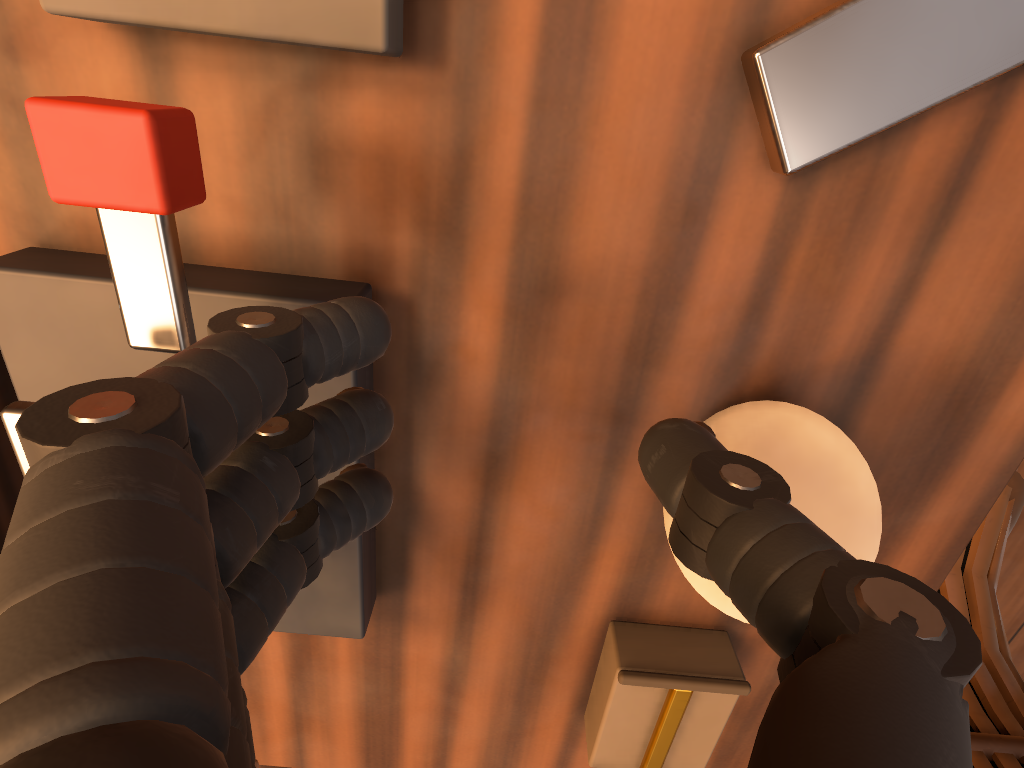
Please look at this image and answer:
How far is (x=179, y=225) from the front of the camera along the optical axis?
190mm

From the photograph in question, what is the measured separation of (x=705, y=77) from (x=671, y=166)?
0.026 metres

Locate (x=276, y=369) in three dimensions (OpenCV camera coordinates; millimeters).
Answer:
(-40, -2, 95)

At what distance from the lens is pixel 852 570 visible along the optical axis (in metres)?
0.089

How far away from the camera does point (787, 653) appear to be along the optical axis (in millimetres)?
92

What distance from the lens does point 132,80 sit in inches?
6.68

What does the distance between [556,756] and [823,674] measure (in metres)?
0.318

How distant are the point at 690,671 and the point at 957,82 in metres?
0.241

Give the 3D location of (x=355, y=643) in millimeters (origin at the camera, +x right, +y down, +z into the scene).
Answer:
(-81, 135, 289)

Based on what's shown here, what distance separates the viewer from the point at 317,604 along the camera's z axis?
23.9cm

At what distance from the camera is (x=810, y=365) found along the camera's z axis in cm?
20.9

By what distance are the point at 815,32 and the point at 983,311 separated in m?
0.120

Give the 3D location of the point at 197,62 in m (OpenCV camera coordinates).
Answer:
(-0.095, -0.097, 0.167)

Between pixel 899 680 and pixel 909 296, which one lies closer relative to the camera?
pixel 899 680

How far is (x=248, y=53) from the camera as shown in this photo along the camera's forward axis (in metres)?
0.166

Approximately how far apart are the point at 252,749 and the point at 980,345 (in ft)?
0.828

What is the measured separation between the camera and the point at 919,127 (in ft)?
0.559

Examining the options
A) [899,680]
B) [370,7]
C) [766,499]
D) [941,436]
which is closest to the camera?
[899,680]

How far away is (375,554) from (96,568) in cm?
21.7

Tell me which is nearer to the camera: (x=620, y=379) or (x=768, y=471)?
(x=768, y=471)

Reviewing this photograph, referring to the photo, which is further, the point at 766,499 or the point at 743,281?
the point at 743,281

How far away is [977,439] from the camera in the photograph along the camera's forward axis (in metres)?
0.222

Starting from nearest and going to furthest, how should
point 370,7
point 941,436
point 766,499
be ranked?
1. point 766,499
2. point 370,7
3. point 941,436
